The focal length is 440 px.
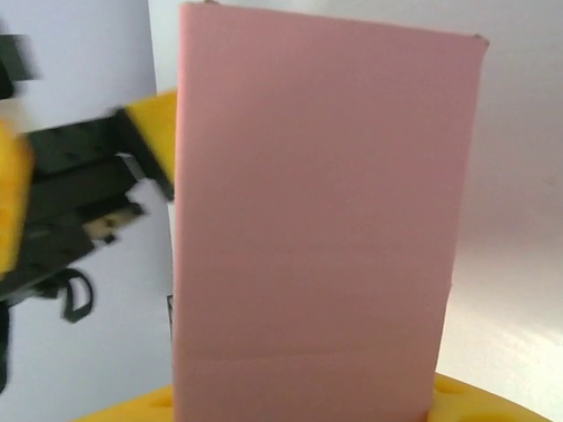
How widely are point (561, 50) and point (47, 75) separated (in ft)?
1.912

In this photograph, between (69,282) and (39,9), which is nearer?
(69,282)

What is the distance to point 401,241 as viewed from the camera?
6.2 centimetres

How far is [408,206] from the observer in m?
0.062

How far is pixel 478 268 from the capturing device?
150 millimetres

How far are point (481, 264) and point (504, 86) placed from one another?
0.194ft

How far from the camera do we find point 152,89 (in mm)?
617

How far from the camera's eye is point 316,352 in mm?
63

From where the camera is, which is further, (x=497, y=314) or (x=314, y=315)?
(x=497, y=314)

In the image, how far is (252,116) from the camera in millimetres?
57

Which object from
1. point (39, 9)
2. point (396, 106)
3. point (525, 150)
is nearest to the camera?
point (396, 106)

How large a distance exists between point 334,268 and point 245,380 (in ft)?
0.068

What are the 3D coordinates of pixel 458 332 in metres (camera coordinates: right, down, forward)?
(0.068, 0.046, 0.161)

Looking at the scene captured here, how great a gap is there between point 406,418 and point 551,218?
8.7 centimetres

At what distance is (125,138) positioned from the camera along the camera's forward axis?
23.8 centimetres

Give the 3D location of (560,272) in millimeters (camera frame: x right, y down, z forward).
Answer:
(82, 18, 123)

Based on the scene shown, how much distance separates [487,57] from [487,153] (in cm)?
3.0

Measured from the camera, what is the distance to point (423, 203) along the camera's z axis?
0.203 feet

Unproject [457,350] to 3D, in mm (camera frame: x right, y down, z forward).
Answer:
(68, 54, 163)

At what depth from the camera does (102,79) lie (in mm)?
583

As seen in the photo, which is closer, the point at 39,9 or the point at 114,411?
the point at 114,411

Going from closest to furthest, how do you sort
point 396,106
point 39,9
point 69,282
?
point 396,106 < point 69,282 < point 39,9

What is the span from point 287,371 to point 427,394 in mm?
23
